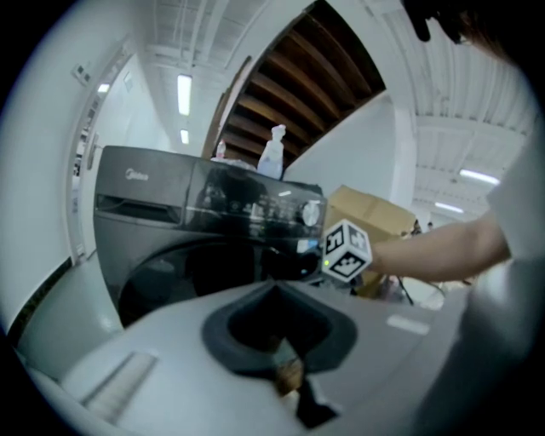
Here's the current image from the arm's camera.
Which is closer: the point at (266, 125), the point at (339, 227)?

the point at (339, 227)

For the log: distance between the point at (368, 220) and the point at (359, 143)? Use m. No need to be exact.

1.2m

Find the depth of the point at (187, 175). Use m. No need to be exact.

0.2m

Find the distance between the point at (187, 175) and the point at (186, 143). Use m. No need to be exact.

5.2m

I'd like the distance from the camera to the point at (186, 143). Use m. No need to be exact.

3.6m

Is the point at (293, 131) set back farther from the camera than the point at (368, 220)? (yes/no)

yes

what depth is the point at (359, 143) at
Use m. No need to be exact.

1.3m

